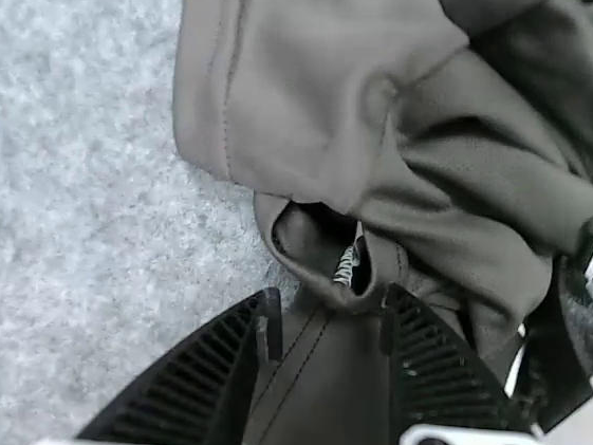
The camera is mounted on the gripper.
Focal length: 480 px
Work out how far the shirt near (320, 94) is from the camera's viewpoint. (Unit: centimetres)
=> About 14 centimetres.
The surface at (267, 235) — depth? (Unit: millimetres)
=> 142 millimetres from the camera.
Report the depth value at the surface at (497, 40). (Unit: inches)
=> Roughly 5 inches from the viewpoint.
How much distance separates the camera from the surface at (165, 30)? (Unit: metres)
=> 0.15 metres.
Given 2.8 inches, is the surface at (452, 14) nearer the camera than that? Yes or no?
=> no
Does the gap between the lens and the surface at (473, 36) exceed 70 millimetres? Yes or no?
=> yes
